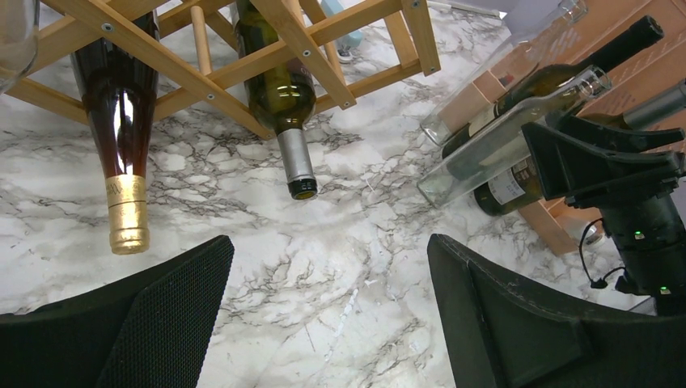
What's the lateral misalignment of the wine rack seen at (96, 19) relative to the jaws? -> Left: 6.4 inches
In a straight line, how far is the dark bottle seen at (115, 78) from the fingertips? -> About 10.6 inches
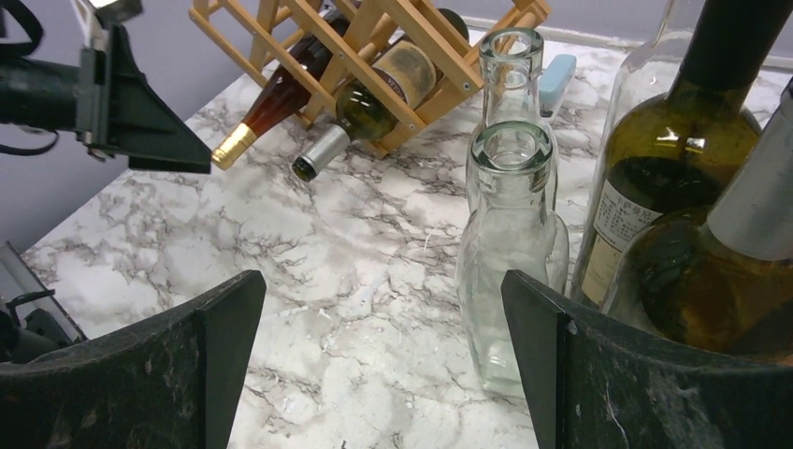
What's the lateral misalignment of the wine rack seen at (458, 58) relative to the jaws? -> Right: 2.2 inches
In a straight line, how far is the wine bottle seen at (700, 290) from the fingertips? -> About 4.9 inches
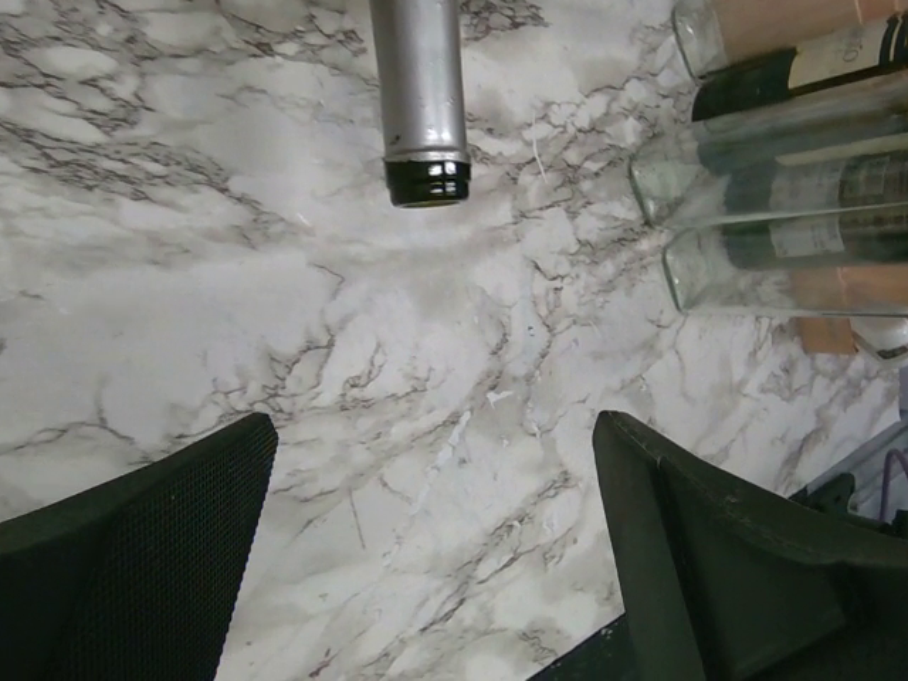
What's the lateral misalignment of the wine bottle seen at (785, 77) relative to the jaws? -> Right: 8.3 inches
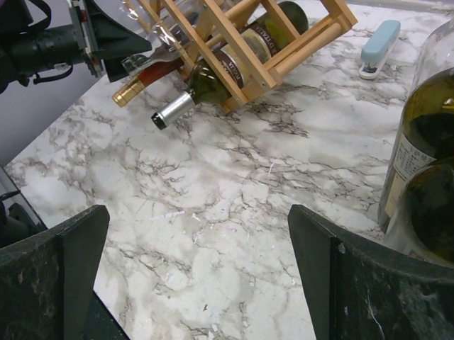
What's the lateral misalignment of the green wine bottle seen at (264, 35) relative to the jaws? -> Right: 3.5 inches
